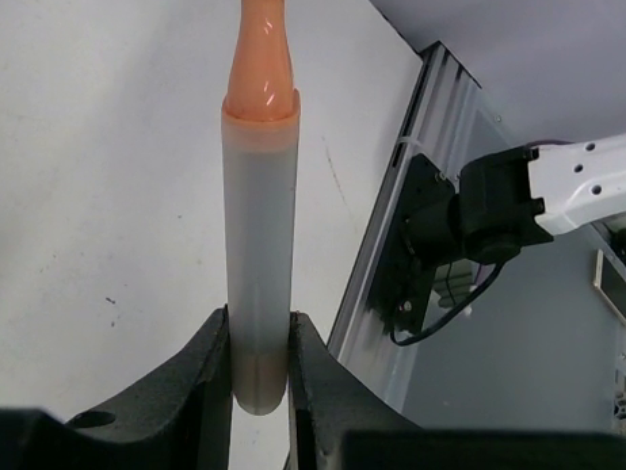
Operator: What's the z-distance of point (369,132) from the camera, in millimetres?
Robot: 570
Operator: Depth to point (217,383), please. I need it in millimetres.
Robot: 96
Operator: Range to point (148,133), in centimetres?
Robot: 39.8
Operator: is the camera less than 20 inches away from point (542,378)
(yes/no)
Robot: No
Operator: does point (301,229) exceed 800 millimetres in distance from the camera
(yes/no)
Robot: No
